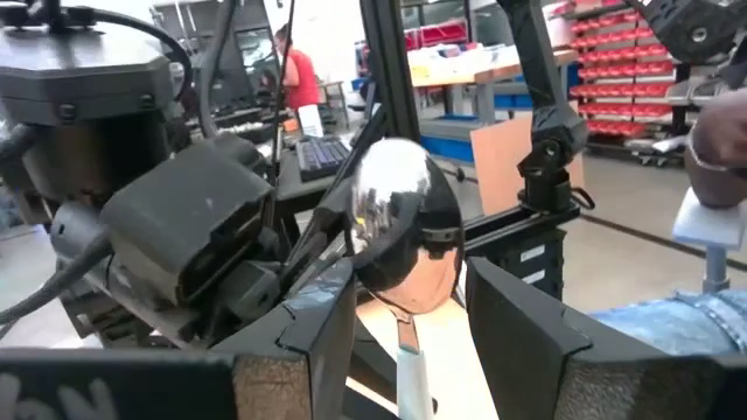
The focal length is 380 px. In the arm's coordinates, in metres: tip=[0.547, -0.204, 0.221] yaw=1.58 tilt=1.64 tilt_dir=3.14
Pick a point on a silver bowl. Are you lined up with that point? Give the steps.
Silver bowl: at (402, 216)
Where the gripper would land if lowered vertically: (411, 279)
Offset right in the image: about 0.001 m
Offset up in the image: about -0.004 m
Image right, in the arm's axes = (cos(yaw), sin(yaw)) = (cos(1.58), sin(1.58)) = (-0.009, 1.000)
Image up, in the arm's axes = (-sin(yaw), cos(yaw)) = (-1.000, -0.009)
Move = offset right * image right + offset up * image up = 0.001 * (-0.009, 1.000) + (-0.004) * (-1.000, -0.009) = (0.004, 0.001) m
Goal = tip + move = (0.547, -0.204) + (0.004, 0.001) = (0.551, -0.203) m
Distance to move = sqrt(0.004^2 + 0.001^2) = 0.004 m
Lined up (within 0.02 m)? 0.004 < 0.02, so yes
